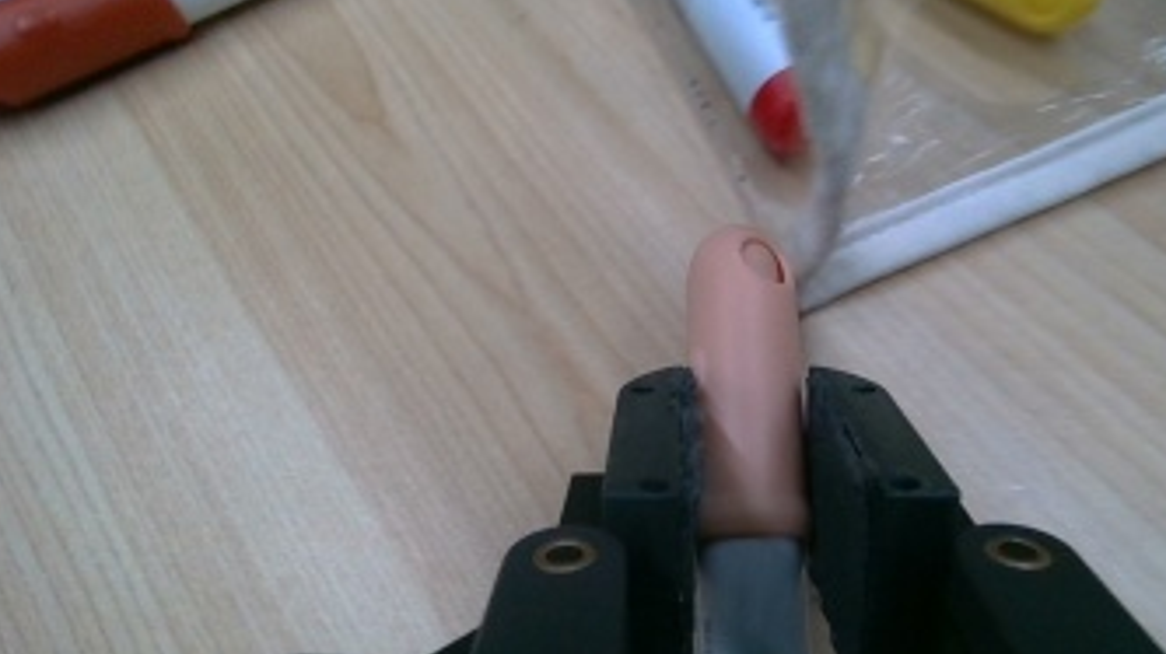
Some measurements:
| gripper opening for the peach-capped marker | 0.013 m |
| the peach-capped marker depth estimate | 0.096 m |
